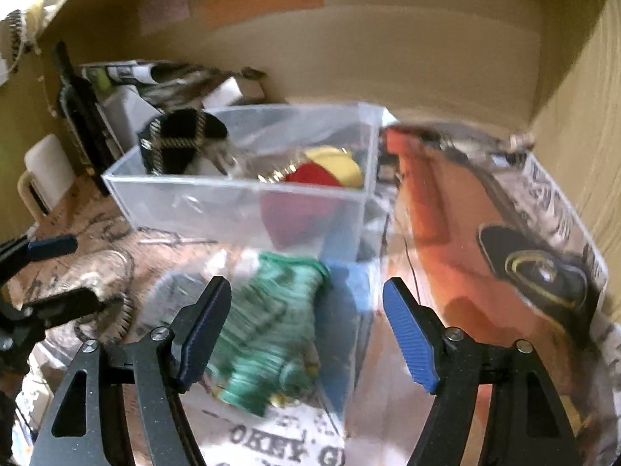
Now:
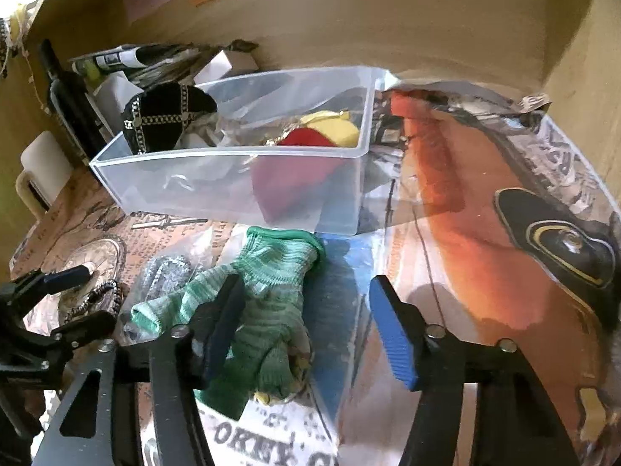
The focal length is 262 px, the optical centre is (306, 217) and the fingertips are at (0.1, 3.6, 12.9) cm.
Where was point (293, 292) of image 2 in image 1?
[305, 310]
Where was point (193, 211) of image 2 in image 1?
[203, 232]
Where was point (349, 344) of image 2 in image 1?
[350, 357]
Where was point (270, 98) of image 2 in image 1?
[276, 128]
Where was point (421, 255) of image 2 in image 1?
[411, 282]
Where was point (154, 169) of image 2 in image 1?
[166, 189]
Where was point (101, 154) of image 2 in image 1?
[115, 169]
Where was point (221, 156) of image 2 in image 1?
[235, 186]
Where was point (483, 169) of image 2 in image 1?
[468, 206]
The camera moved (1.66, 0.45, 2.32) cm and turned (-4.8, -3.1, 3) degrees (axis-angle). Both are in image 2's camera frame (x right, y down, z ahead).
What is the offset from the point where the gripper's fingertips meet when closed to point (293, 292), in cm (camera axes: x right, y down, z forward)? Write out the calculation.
In image 1: (305, 310)
Lens distortion: small
Corrected for the turn = (305, 310) rotated by (4.8, 3.1, -3) degrees = (323, 286)
Disparity in x = 323 - 293 = 30 px
Pixels from centre = 323 - 306 = 17 px
Depth = (focal length × move right - pixels from centre × move ahead) / disparity = (262 × 1.66 - 17 × 2.32) / 30 = (434.92 - 39.44) / 30 = 395.48 / 30 = 13.2 cm
Right of the camera = (x - centre x) × depth / focal length = (293 - 306) × 13.2 / 262 = -0.7 cm
Down from the camera = (y - centre y) × depth / focal length = (292 - 217) × 13.2 / 262 = 3.8 cm
From the fingertips = (right, down, depth) - fingertips = (-0.7, 3.8, 13.2) - (0.1, 3.6, 12.9) = (-0.8, 0.2, 0.3) cm
Is that point where the fingertips would close? yes
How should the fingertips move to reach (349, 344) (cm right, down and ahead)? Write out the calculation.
In image 1: (350, 357)
Lens distortion: too large to triangulate
Estimated depth ≈ 12.4 cm
Right of the camera ≈ 2.2 cm
Down from the camera ≈ 6.7 cm
From the fingertips = (right, down, depth) - fingertips = (2.2, 6.7, 12.4) - (0.1, 3.6, 12.9) = (2.1, 3.1, -0.5) cm
Is that point where the fingertips would close? no
